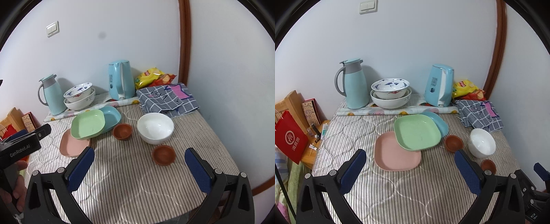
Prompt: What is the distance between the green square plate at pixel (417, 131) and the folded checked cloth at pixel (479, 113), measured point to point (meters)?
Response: ~0.346 m

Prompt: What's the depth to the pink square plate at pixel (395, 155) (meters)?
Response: ~0.328 m

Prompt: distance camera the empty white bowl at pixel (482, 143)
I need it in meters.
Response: ~0.351 m

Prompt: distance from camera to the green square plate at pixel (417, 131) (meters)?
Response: ~0.365 m

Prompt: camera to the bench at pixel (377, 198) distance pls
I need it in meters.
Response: ~0.224 m

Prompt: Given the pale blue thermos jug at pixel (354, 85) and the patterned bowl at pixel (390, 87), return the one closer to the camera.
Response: the pale blue thermos jug

